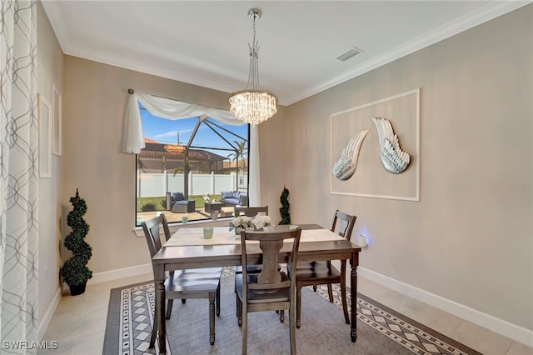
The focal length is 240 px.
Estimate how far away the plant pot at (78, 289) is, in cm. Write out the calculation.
Edges: (69, 290), (86, 286)
True size ≈ 20.2 cm
Size in pixels = √((86 - 69)² + (290 - 286)²) = 17 px
Depth = focal length · true size / size in pixels = 240 · 20.2 / 17 = 285.2 cm
